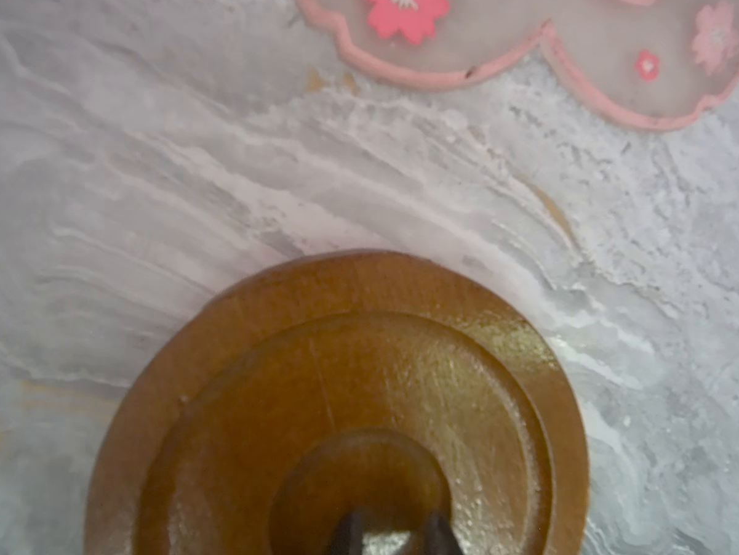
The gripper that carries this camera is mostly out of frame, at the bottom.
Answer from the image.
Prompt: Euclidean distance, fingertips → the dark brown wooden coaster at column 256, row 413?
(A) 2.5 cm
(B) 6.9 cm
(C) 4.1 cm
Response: C

